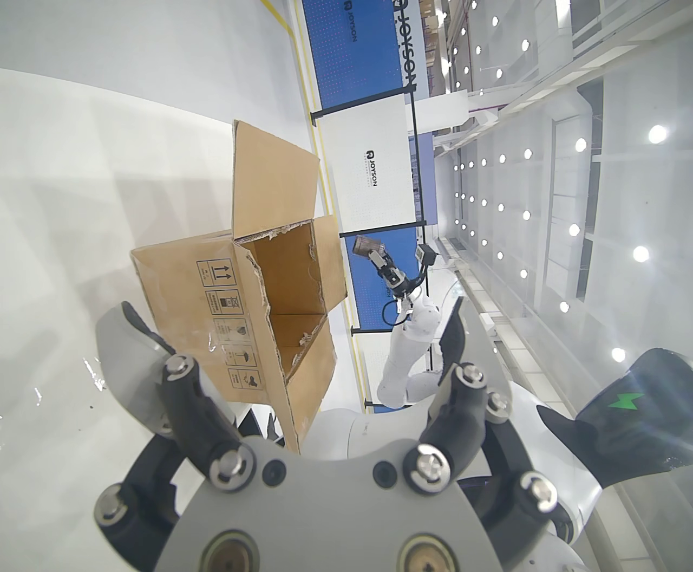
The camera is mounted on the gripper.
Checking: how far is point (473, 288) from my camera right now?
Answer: approximately 6.91 meters
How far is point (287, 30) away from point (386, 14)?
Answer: approximately 0.99 meters
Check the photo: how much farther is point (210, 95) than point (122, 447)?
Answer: approximately 1.07 meters
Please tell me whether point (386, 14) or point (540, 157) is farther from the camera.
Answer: point (540, 157)
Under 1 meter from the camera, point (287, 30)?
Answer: no
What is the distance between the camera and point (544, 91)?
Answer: approximately 4.12 meters
